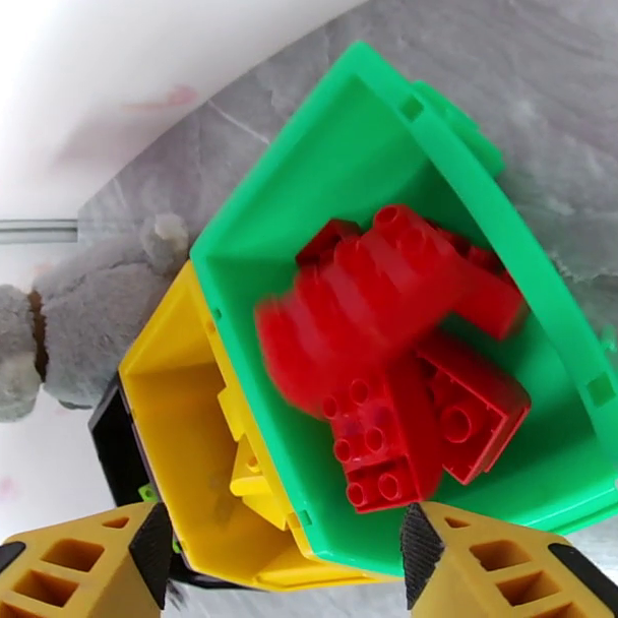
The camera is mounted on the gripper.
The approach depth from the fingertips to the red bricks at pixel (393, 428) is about 4.2 centimeters.
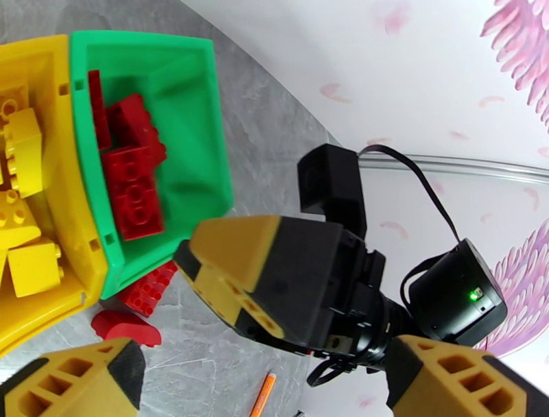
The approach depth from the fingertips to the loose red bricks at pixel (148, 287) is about 12.4 centimeters.
